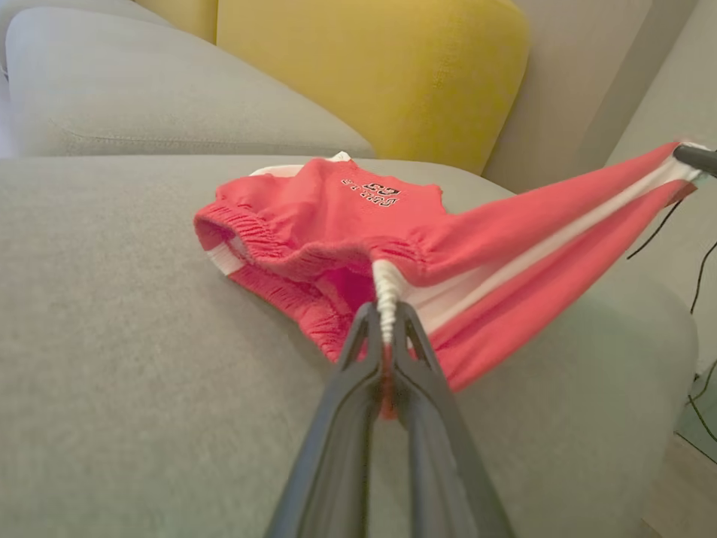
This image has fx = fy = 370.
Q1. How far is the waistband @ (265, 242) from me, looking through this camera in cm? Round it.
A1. Somewhere near 19 cm.

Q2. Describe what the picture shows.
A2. A gripper pinches a red and white garment over a grey sofa with a yellow backrest or cushion behind it, while the garment's other end is held up at the right.

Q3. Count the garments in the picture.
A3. There is one garment.

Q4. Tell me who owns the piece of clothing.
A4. Can't tell from the photo.

